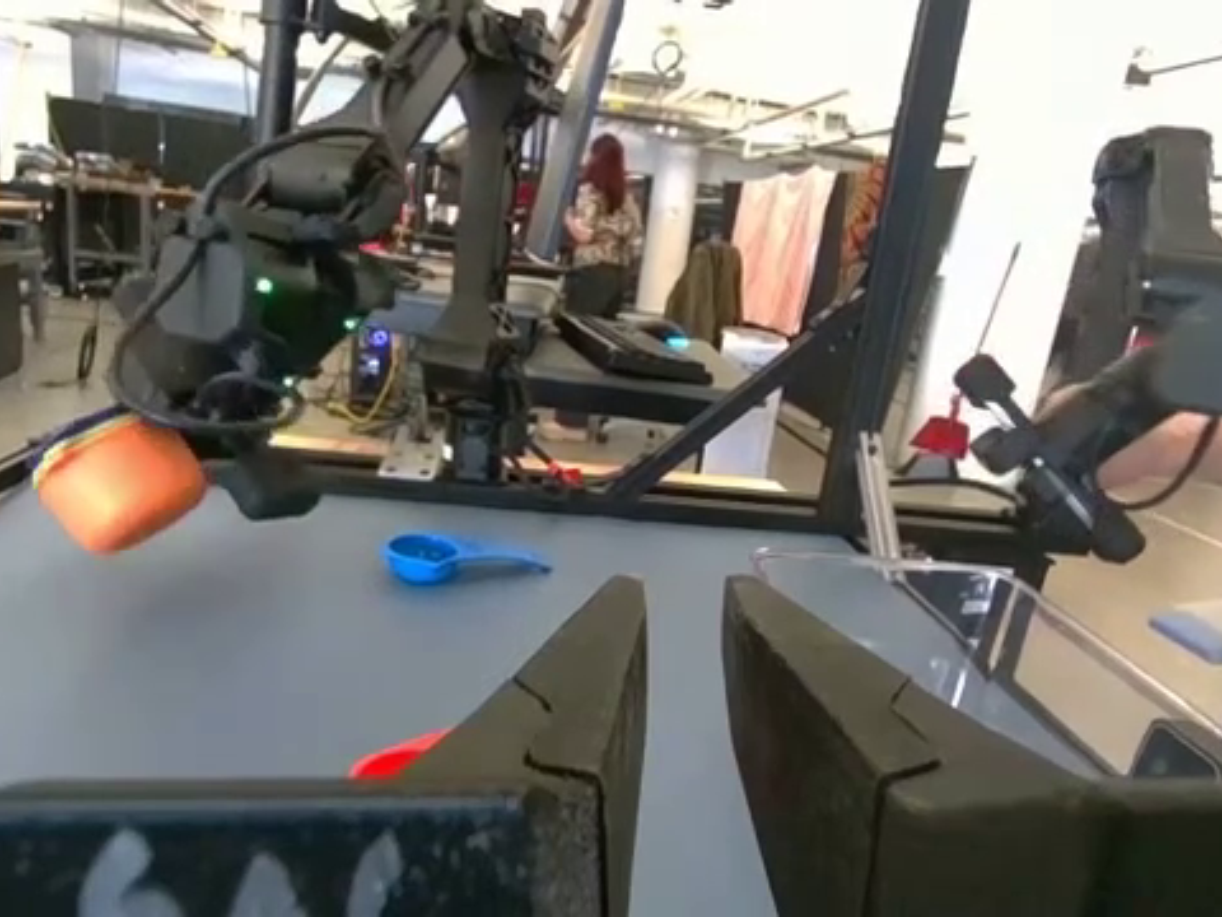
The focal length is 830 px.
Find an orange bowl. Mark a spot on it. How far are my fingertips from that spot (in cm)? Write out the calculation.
Where the fingertips would meet: at (687, 611), depth: about 11.0 cm
Orange bowl: at (120, 480), depth: about 44.7 cm
Forward = object depth - fingertip depth = 44.7 - 11.0 = 33.7 cm
Right of the fingertips: about -27.7 cm
Down from the fingertips: about -1.2 cm
Distance = sqrt(forward^2 + right^2 + down^2) = sqrt(33.7^2 + (-27.7)^2 + (-1.2)^2) = 43.6 cm
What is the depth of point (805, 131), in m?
4.63
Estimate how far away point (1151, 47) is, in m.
3.73
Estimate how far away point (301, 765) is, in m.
0.38
